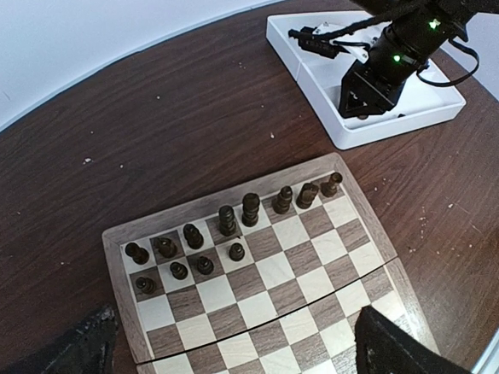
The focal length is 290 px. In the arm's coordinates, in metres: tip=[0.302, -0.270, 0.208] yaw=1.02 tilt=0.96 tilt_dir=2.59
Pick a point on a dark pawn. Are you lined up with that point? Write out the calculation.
Dark pawn: at (281, 202)
Going straight down, the gripper lands at: (237, 329)
Offset right in the picture: about 0.044 m
Offset up in the picture: about 0.118 m
Picture right, in the arm's axes = (cos(yaw), sin(yaw)) = (cos(1.02), sin(1.02)) = (0.523, 0.852)
Picture up, in the arm's axes = (-sin(yaw), cos(yaw)) = (-0.852, 0.523)
Move = offset right * picture right + offset up * picture up = 0.044 * (0.523, 0.852) + 0.118 * (-0.852, 0.523) = (-0.078, 0.099) m
Goal = tip + move = (0.302, -0.270) + (-0.078, 0.099) = (0.224, -0.171) m
Length of the move = sqrt((-0.078)^2 + 0.099^2) = 0.126 m
Lined up (within 0.02 m)? 0.126 >= 0.02, so no
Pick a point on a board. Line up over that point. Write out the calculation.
Board: at (304, 254)
Going straight down, the gripper lands at: (237, 329)
Offset right in the picture: about 0.067 m
Offset up in the picture: about 0.072 m
Picture right, in the arm's axes = (cos(yaw), sin(yaw)) = (cos(1.02), sin(1.02)) = (0.523, 0.852)
Picture up, in the arm's axes = (-sin(yaw), cos(yaw)) = (-0.852, 0.523)
Move = offset right * picture right + offset up * picture up = 0.067 * (0.523, 0.852) + 0.072 * (-0.852, 0.523) = (-0.026, 0.095) m
Goal = tip + move = (0.302, -0.270) + (-0.026, 0.095) = (0.276, -0.175) m
Length of the move = sqrt((-0.026)^2 + 0.095^2) = 0.098 m
Lined up before the move (within 0.02 m)? 0.098 >= 0.02, so no
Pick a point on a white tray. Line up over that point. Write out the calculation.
White tray: at (306, 70)
Going straight down, the gripper lands at: (237, 329)
Offset right in the picture: about 0.098 m
Offset up in the picture: about 0.321 m
Picture right, in the arm's axes = (cos(yaw), sin(yaw)) = (cos(1.02), sin(1.02)) = (0.523, 0.852)
Picture up, in the arm's axes = (-sin(yaw), cos(yaw)) = (-0.852, 0.523)
Move = offset right * picture right + offset up * picture up = 0.098 * (0.523, 0.852) + 0.321 * (-0.852, 0.523) = (-0.222, 0.251) m
Goal = tip + move = (0.302, -0.270) + (-0.222, 0.251) = (0.080, -0.019) m
Length of the move = sqrt((-0.222)^2 + 0.251^2) = 0.335 m
Lined up before the move (within 0.02 m)? 0.335 >= 0.02, so no
